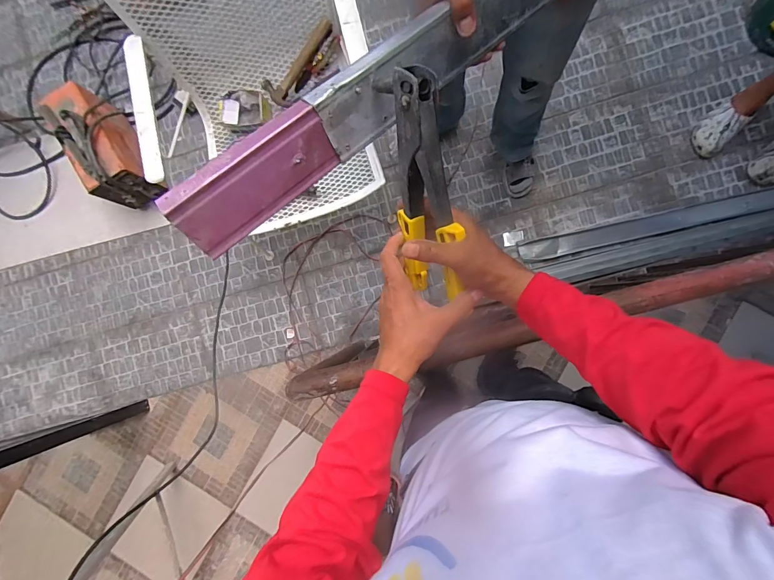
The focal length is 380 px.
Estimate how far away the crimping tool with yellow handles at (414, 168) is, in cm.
39.5
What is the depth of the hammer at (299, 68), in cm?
109.2
